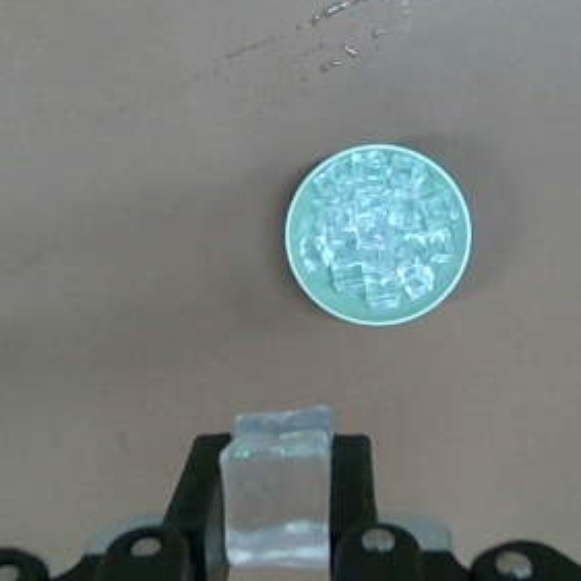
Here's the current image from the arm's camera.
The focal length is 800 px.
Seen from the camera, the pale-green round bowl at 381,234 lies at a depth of 59 cm.
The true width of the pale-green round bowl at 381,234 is 13 cm.
